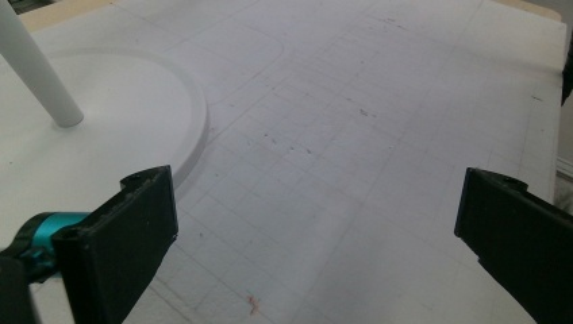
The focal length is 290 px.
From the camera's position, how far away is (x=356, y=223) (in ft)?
0.660

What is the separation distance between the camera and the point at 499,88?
0.316m

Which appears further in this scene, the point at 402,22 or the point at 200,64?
the point at 402,22

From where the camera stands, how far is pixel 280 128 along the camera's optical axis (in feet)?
0.825

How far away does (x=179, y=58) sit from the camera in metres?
0.303

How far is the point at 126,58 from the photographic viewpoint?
11.04 inches

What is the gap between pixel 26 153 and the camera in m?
0.203

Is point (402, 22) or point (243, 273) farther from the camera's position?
point (402, 22)

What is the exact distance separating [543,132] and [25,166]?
0.429 m

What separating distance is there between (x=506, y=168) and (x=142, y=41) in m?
0.375

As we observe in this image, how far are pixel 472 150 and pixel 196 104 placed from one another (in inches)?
9.49

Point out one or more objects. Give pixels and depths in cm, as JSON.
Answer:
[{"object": "pole", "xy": [38, 74], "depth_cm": 18.9}]

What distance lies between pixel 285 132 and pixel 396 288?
0.464 feet

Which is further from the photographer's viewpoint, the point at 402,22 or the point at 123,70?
the point at 402,22

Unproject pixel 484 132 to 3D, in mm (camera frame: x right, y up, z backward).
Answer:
(183, 27, -269)

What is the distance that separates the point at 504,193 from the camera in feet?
0.246

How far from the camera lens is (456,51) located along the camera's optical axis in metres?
0.357

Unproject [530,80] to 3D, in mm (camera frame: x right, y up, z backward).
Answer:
(277, 93, -331)
